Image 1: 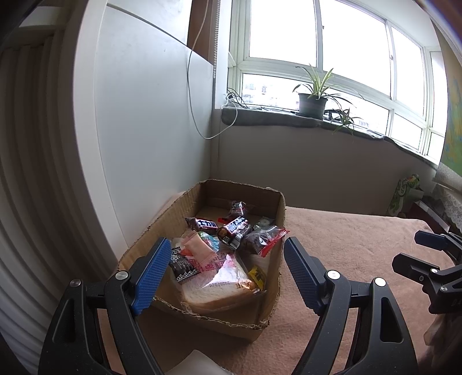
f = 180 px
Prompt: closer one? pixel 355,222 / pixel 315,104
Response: Pixel 355,222

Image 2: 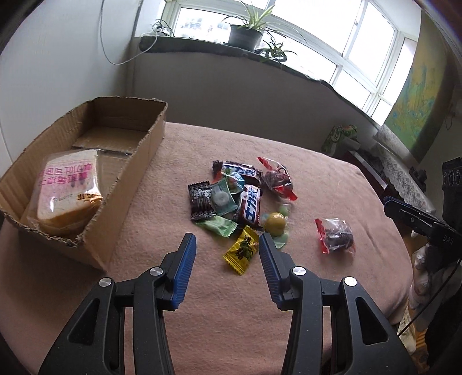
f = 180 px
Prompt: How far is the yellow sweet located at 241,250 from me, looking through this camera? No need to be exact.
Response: Approx. 175 millimeters

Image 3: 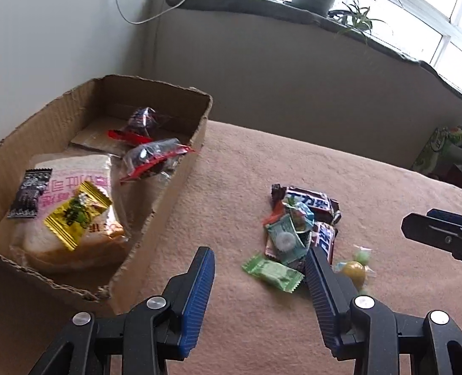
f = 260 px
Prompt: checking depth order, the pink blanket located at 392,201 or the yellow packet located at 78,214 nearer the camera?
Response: The yellow packet

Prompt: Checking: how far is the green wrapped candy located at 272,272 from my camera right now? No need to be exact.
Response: Approx. 206 millimeters

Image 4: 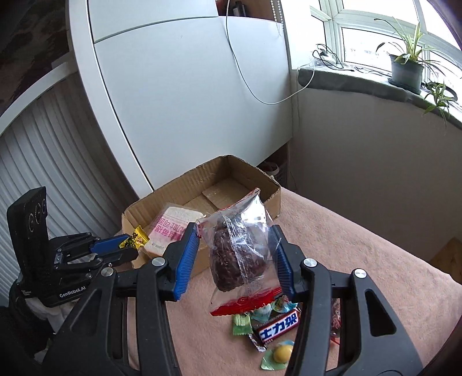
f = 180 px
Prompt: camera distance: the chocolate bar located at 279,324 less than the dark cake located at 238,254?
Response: No

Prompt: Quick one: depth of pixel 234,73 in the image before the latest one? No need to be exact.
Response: Approx. 725 millimeters

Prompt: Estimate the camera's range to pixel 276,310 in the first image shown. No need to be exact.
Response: Approx. 180 millimeters

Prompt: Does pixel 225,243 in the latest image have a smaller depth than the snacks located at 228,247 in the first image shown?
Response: Yes

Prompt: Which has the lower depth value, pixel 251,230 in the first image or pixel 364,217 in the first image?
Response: Pixel 251,230 in the first image

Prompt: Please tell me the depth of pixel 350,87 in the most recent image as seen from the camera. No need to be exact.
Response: Approx. 440 millimeters

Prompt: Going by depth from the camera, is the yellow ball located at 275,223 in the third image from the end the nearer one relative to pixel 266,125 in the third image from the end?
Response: Yes

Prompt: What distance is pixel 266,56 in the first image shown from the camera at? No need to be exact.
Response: Approx. 1153 millimeters

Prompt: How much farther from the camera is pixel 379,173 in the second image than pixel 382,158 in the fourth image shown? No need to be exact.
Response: 383 millimeters

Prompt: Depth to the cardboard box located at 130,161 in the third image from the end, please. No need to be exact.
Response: Approx. 143 millimeters

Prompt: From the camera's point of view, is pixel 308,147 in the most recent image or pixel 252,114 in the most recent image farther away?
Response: Pixel 308,147 in the most recent image

